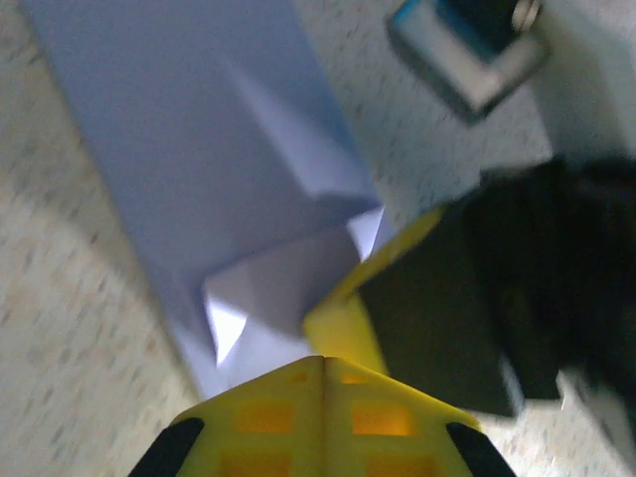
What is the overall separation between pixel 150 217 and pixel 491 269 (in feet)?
0.346

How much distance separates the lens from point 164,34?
140 mm

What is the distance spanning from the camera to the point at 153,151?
131mm

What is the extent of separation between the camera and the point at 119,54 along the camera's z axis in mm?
132

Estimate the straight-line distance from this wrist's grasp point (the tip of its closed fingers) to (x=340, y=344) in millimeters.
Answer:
27

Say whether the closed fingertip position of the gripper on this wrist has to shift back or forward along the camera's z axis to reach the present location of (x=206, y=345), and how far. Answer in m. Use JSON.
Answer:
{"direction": "forward", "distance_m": 0.035}

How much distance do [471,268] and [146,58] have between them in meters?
0.129

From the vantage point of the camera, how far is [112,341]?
11.6 cm

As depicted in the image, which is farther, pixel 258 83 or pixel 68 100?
pixel 258 83

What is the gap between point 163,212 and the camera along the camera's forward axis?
0.129 meters

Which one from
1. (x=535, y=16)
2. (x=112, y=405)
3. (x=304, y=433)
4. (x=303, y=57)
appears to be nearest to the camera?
(x=304, y=433)

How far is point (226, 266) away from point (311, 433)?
8.3cm

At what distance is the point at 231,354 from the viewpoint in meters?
0.131

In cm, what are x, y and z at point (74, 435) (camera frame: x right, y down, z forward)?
(-6.9, 5.6, 10.8)

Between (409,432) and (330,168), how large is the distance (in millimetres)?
114

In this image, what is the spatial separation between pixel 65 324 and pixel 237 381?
5.5cm

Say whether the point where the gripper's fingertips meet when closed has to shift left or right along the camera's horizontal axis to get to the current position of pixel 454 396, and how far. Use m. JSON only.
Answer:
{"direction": "right", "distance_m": 0.036}

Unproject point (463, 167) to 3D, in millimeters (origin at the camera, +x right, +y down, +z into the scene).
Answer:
(74, -36, 195)

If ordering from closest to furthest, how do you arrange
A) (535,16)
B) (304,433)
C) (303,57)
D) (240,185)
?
(304,433)
(535,16)
(240,185)
(303,57)

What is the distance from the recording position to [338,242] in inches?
6.14

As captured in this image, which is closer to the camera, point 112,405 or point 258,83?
point 112,405

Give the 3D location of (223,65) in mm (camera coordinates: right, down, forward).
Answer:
(-37, -67, 148)

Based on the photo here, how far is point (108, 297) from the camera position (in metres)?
0.118

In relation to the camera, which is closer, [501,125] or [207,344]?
[207,344]

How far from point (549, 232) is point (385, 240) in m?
0.075

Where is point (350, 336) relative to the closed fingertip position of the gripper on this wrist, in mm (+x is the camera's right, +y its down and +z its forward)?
(8, -5, 21)

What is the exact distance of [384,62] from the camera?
0.605ft
